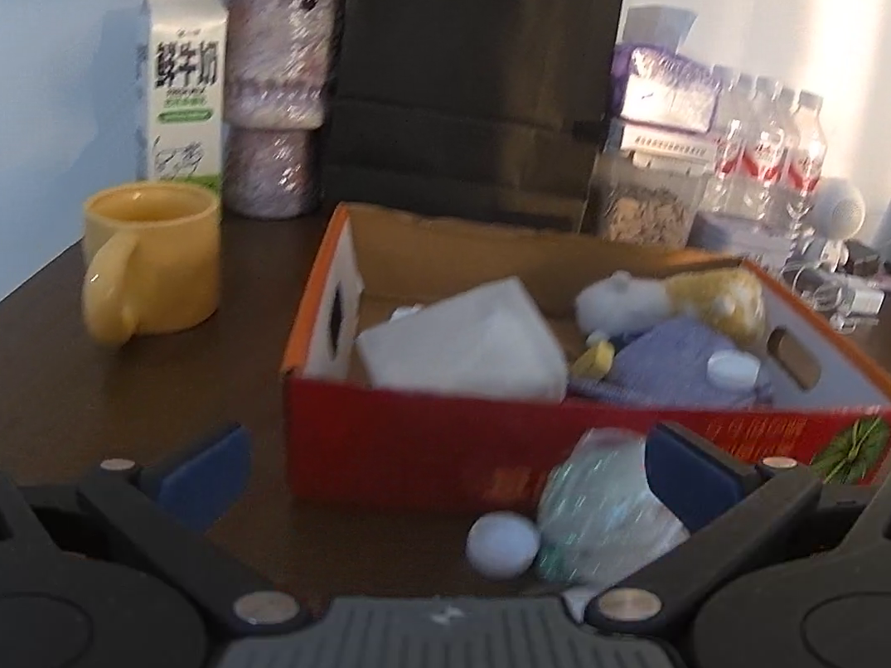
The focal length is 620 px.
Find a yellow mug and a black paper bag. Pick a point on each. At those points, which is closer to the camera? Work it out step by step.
Yellow mug: pixel (152, 235), depth ~ 34.0 cm
Black paper bag: pixel (478, 33), depth ~ 54.3 cm
Compare the depths: 34.0 < 54.3
Answer: yellow mug
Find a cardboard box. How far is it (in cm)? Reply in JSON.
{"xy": [359, 445], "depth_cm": 24.3}
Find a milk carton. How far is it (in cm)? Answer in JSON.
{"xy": [184, 41], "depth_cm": 47.7}
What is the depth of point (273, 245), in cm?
53.9
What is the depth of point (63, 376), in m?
0.309
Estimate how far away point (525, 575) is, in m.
0.236
